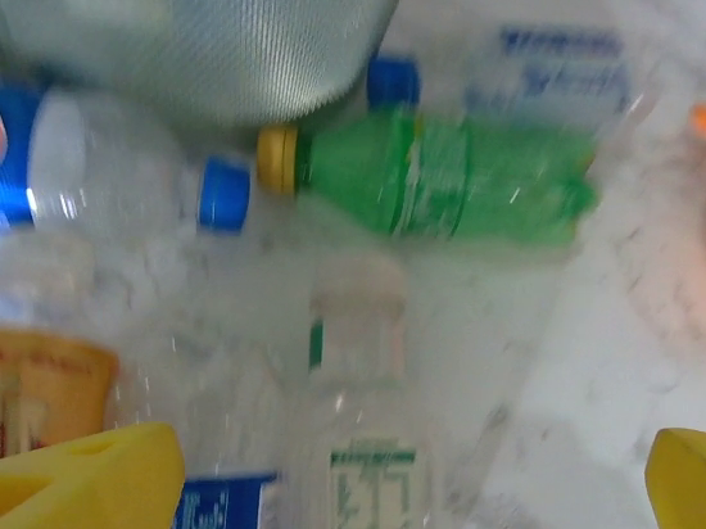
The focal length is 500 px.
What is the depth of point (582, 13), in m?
0.37
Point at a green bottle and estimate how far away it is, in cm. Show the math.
Position in the image: (451, 176)
Edges: (256, 161), (588, 184)
Size in pixels = sqrt((588 - 256)^2 + (184 - 161)^2) = 333 px
Physical size ≈ 15.6 cm
Depth = focal length * physical size / size in pixels = 500 * 15.6 / 333 = 23.4 cm
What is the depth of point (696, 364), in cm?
29.7
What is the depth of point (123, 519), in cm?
7.9
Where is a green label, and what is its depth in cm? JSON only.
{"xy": [366, 478], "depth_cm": 16.3}
